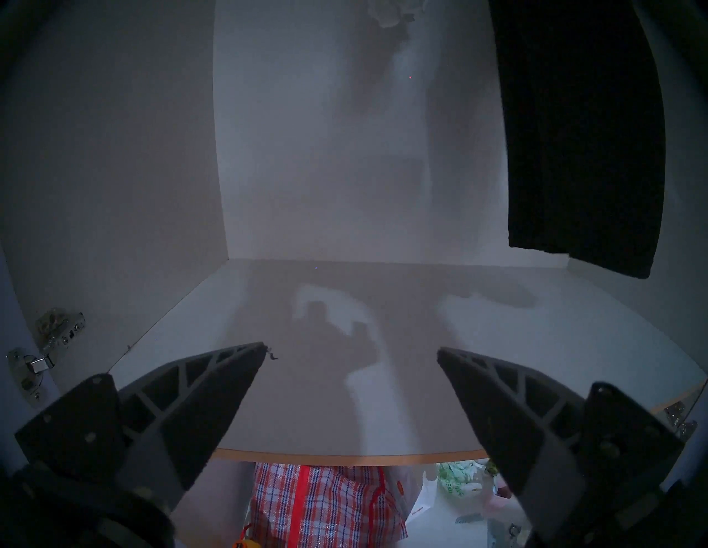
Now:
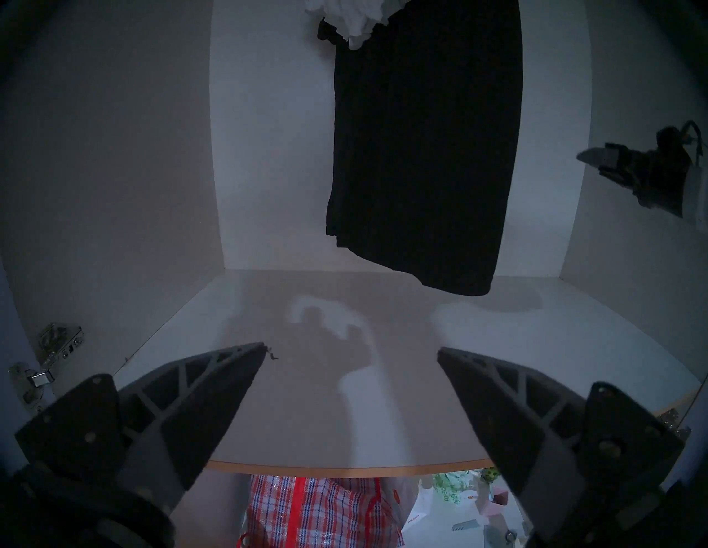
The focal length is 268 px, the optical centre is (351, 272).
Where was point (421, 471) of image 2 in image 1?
[426, 460]
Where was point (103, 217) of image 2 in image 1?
[106, 204]
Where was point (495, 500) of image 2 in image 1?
[499, 493]
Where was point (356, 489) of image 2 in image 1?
[360, 480]
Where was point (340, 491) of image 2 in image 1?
[344, 482]
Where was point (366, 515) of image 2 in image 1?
[370, 507]
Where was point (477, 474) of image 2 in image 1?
[481, 467]
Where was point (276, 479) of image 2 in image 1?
[280, 469]
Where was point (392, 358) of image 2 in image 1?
[397, 348]
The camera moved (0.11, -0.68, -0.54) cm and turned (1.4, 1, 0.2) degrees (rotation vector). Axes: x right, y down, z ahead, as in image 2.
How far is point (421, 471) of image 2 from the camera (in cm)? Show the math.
In image 1: (426, 460)
Lens distortion: too large to triangulate
Depth by eye ~ 24.2 cm
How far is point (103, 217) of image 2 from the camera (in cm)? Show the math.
In image 1: (106, 204)
Lens distortion: too large to triangulate
Depth by eye ~ 28.4 cm
